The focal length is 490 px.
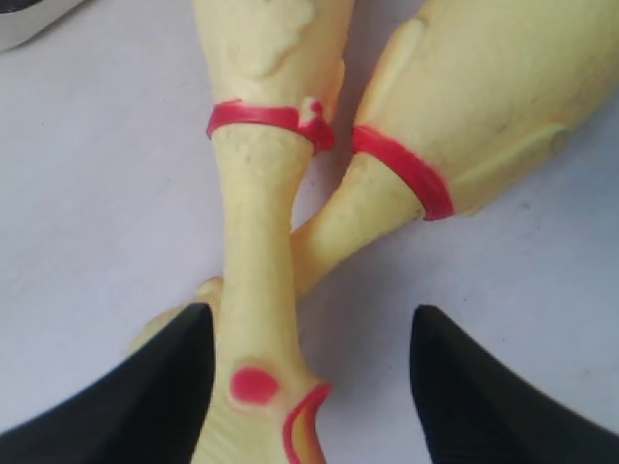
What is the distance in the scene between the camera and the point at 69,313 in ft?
0.799

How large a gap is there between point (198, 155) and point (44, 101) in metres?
0.088

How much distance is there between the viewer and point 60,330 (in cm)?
24.3

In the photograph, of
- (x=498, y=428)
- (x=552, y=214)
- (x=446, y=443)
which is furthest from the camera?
(x=552, y=214)

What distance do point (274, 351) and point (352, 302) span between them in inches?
2.96

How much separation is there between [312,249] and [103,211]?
11.8 cm

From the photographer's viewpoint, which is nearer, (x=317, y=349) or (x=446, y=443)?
(x=446, y=443)

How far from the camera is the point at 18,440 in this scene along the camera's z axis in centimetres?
6.5

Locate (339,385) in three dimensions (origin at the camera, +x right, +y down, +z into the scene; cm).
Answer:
(1.4, 7.1, 23.2)

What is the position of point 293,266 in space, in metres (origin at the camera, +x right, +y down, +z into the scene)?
(-0.007, 0.014, 0.196)

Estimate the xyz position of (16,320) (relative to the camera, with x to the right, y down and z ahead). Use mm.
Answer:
(-144, 43, 245)

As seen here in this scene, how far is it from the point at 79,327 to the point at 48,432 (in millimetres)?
192

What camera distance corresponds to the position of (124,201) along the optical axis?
248 mm

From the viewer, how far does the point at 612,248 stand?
9.06 inches

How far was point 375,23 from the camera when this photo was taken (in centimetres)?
25.0

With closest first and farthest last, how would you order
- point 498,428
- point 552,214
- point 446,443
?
point 498,428 < point 446,443 < point 552,214

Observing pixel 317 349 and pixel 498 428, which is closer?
pixel 498 428

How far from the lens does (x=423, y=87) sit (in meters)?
0.185

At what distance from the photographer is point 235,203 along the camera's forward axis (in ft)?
0.588

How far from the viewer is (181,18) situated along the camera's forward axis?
0.256m

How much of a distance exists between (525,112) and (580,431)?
5.49 inches

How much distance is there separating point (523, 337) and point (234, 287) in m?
0.139

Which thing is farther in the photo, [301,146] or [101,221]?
[101,221]
